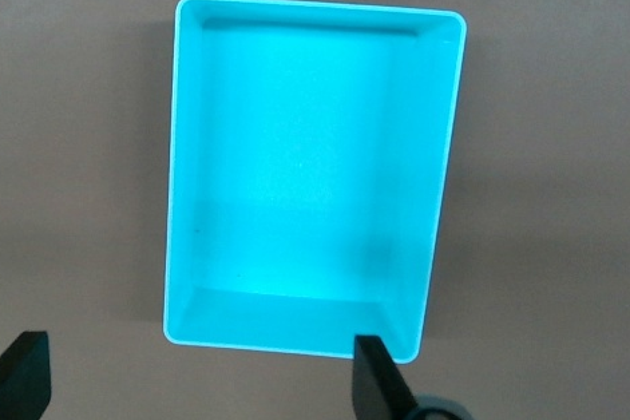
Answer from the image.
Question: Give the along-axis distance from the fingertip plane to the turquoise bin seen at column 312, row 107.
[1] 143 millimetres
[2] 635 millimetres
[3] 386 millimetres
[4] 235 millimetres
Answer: [3] 386 millimetres

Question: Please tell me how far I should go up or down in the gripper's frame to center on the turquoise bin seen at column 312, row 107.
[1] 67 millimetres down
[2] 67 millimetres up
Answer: [2] 67 millimetres up

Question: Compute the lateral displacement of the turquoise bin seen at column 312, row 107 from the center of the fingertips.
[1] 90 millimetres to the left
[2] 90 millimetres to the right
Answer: [2] 90 millimetres to the right

